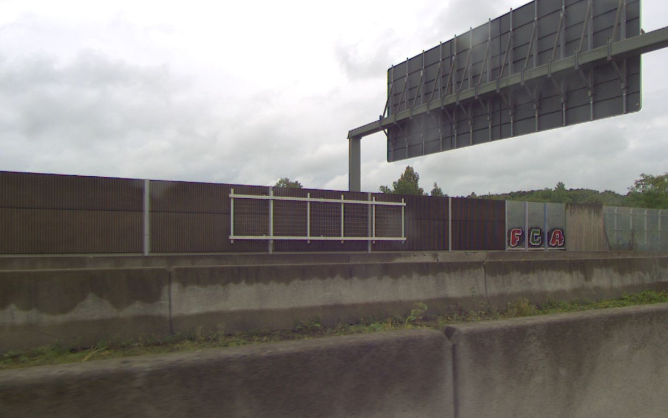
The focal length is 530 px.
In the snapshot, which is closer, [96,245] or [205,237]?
[96,245]

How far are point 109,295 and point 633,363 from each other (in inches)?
237

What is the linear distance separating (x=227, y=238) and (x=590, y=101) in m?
16.7

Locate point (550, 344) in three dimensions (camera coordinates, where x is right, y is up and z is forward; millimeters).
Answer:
(1244, -744, 2987)

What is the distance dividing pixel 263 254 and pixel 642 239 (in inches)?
1293

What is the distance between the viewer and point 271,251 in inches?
985

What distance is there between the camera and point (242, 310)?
25.5ft

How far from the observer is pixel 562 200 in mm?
37838

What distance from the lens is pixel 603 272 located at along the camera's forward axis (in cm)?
1224

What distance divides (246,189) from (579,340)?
23937mm

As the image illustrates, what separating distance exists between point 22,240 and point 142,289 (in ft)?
57.2

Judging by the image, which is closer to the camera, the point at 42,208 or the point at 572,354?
the point at 572,354

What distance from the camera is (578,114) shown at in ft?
61.3

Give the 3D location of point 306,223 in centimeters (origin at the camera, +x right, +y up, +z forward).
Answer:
(-145, -73, 2750)

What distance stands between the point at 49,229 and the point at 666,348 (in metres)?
23.1

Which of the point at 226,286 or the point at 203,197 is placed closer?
the point at 226,286

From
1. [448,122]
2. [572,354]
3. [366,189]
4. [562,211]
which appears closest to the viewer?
[572,354]

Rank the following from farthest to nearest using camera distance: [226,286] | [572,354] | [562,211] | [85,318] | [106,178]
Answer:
1. [562,211]
2. [106,178]
3. [226,286]
4. [85,318]
5. [572,354]

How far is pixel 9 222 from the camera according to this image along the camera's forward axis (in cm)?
2124

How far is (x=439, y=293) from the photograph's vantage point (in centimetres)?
969

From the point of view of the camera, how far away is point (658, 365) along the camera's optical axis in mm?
3474

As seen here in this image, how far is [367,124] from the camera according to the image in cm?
2915

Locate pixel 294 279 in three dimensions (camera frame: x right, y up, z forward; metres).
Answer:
(-0.62, -1.05, 8.26)
